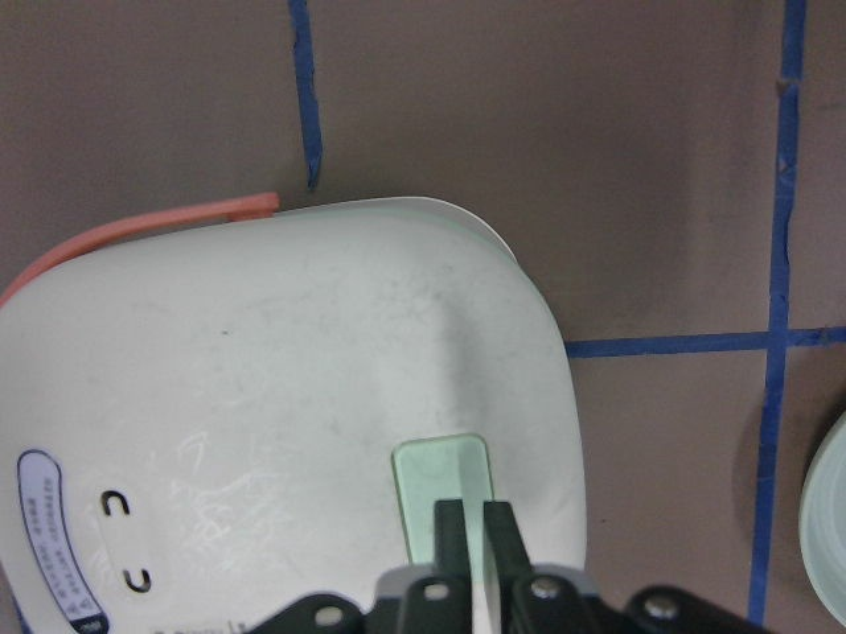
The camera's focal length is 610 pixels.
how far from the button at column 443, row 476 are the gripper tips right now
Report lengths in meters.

0.02 metres

